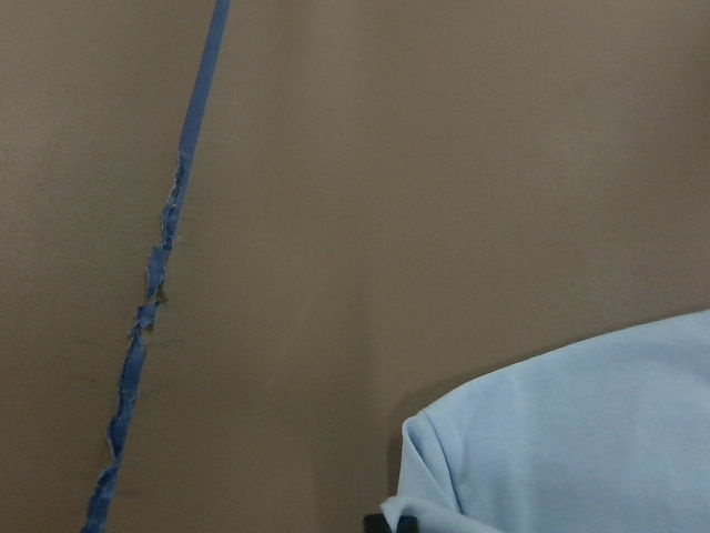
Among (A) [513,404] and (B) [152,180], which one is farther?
(B) [152,180]

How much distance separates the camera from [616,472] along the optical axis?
0.216 metres

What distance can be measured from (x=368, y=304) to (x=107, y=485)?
141mm

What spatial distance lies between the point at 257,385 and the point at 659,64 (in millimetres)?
289

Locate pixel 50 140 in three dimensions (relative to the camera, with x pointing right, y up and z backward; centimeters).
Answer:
(-17.6, 7.4, -29.7)

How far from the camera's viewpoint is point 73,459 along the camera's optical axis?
0.229m

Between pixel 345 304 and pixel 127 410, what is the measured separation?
11.1 cm

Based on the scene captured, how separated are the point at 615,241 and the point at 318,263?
149mm

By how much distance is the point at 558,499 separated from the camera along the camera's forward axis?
0.698 feet

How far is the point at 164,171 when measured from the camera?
0.285m

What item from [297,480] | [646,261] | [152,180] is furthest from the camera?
[152,180]

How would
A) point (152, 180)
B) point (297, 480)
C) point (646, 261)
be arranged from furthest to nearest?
point (152, 180) → point (646, 261) → point (297, 480)

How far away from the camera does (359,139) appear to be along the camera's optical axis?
0.288 m

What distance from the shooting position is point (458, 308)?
24.9cm

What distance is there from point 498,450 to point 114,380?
17.7cm

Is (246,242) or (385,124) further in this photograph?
(385,124)

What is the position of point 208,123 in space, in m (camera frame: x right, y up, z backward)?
(-0.085, 0.084, -0.296)

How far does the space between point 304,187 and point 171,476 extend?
0.154m

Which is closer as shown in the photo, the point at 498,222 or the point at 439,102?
the point at 498,222

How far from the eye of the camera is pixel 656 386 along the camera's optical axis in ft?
0.752

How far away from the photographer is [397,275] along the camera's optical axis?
0.257 meters

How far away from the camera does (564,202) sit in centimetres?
26.9

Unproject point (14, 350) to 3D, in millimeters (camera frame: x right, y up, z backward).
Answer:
(-165, -39, -249)
